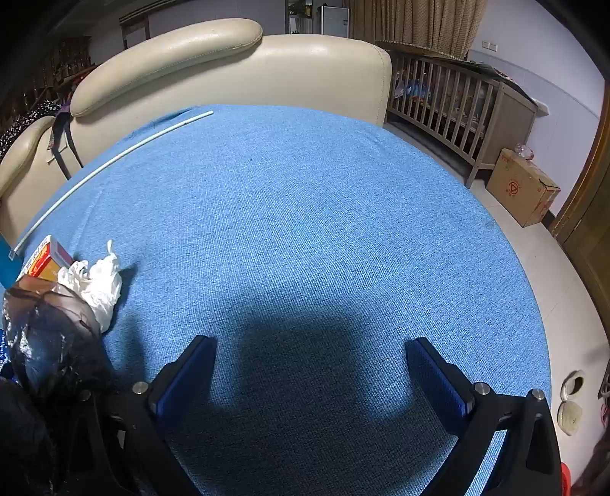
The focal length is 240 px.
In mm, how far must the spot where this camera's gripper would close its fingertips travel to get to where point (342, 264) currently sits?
48

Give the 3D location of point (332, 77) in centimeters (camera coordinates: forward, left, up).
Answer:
(43.1, -6.0, 46.9)

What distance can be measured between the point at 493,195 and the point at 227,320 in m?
1.936

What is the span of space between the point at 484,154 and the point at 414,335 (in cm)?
168.6

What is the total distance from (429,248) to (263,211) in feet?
0.427

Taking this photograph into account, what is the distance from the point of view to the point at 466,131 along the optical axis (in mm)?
1131

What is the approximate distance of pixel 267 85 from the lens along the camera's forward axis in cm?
42.1

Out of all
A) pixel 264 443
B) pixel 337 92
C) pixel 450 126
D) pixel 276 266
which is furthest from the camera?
pixel 450 126

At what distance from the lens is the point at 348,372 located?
108 millimetres

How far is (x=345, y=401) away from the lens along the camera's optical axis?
0.099m

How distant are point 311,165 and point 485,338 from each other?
0.216 meters

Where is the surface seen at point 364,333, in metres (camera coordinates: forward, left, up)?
(0.120, -0.030, -0.035)

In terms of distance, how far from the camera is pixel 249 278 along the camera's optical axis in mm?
142

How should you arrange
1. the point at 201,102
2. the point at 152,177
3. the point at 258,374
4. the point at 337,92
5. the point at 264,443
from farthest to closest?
the point at 337,92 → the point at 201,102 → the point at 152,177 → the point at 258,374 → the point at 264,443

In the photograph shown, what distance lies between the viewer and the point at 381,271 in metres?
0.144

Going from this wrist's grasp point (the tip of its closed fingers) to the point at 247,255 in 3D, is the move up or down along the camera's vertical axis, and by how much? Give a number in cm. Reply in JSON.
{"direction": "up", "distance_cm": 4.6}

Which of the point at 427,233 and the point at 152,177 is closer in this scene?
the point at 427,233

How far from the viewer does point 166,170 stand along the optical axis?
9.44 inches

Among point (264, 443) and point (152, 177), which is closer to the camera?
point (264, 443)

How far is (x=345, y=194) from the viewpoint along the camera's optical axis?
0.193m

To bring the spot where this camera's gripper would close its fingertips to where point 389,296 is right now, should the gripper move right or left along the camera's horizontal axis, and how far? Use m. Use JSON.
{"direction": "right", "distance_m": 0.047}

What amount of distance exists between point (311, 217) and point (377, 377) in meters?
0.120

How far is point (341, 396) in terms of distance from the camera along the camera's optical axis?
0.100m

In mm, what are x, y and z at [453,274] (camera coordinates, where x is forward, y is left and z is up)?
(142, -101, -4)

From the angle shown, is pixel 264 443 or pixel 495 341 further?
pixel 495 341

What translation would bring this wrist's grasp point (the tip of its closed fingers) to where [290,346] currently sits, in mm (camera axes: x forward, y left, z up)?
(-13, 10, -3)

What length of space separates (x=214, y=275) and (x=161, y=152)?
29.1 cm
